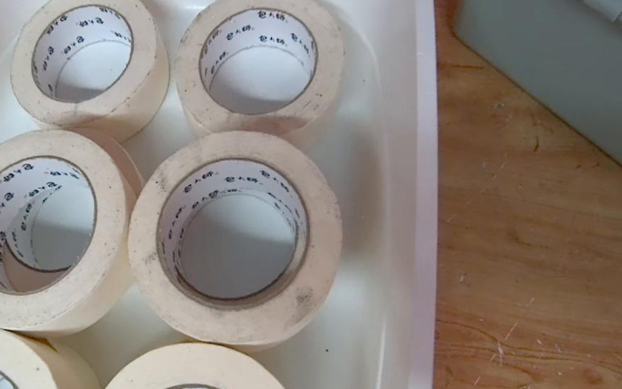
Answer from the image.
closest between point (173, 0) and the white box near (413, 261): The white box near (413, 261)
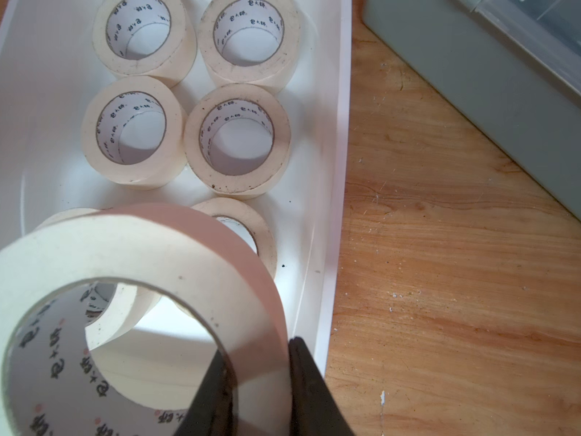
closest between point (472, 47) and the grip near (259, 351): The grip near (259, 351)
